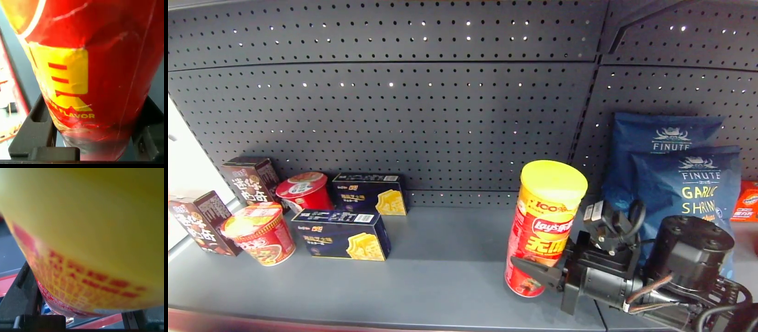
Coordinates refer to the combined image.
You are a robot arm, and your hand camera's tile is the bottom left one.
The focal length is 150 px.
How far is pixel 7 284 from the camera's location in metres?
0.284

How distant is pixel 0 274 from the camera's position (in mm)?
284

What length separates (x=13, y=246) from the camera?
34.6 centimetres

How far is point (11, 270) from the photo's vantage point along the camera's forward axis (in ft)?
0.955
